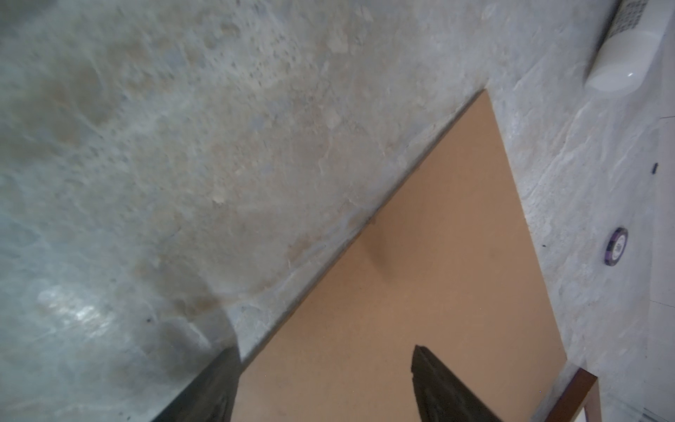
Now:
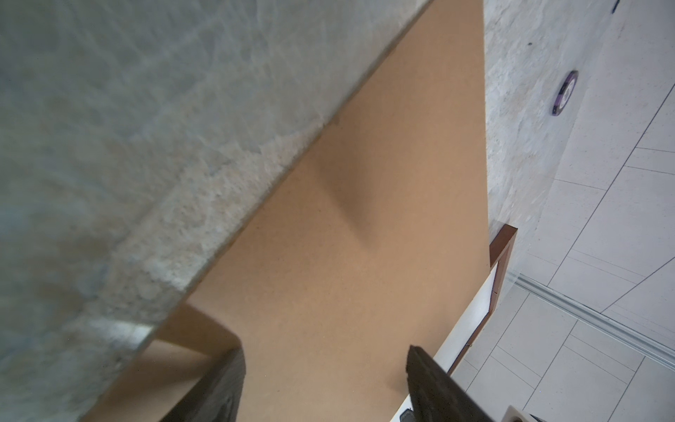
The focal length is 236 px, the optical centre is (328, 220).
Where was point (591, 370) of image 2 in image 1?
out of view
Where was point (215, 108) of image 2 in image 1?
[308, 383]
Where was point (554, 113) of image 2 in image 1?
[608, 264]
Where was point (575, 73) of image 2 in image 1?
[621, 230]
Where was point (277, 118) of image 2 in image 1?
[339, 375]
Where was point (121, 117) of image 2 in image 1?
[268, 401]
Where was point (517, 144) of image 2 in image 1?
[564, 303]
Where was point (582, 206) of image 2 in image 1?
out of view
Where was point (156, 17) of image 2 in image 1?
[289, 360]
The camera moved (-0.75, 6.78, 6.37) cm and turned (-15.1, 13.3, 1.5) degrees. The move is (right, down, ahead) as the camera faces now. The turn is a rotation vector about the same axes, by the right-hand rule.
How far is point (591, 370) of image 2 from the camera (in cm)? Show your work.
Same point in image 1: out of view, so can't triangulate
Depth ≈ 65.0 cm
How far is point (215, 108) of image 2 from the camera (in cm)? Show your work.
Same point in image 1: (308, 383)
Lens distortion: small, but non-square pixels can throw off triangulation
Depth ≈ 5.8 cm
